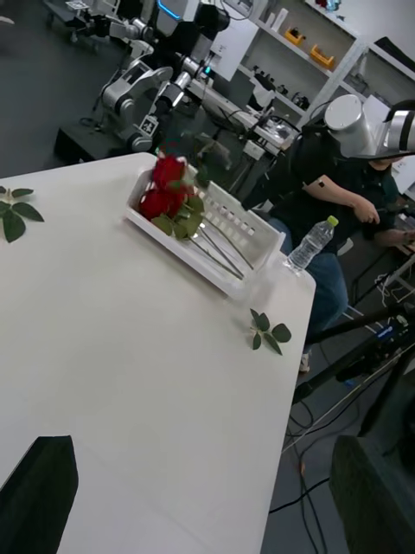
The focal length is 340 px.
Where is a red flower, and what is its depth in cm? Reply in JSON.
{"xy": [166, 170], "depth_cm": 77.2}
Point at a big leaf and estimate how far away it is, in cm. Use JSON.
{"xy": [13, 226], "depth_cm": 59.7}
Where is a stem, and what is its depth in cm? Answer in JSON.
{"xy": [190, 239], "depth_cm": 85.3}
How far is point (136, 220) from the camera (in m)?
0.770
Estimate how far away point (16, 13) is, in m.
4.040
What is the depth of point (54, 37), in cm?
415.3
